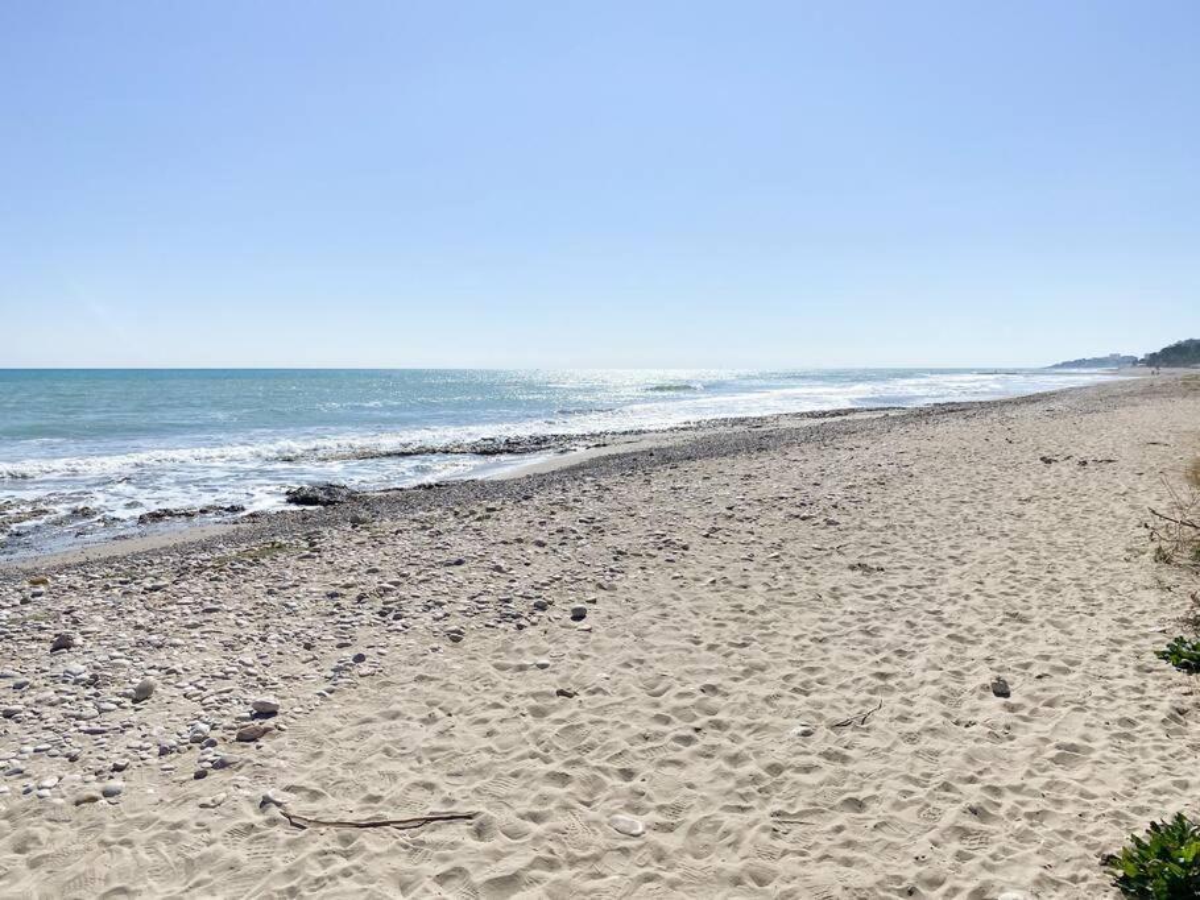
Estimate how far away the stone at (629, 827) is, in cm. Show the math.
Opposite edges: (608, 820), (645, 831)
True size ≈ 24.3 cm
Size in pixels = √((645 − 608)² + (831 − 820)²) = 39 px
Focal length ≈ 670 px
Distance from the camera = focal length × true size ÷ size in pixels = 670 × 24.3 ÷ 39 = 417.5 cm
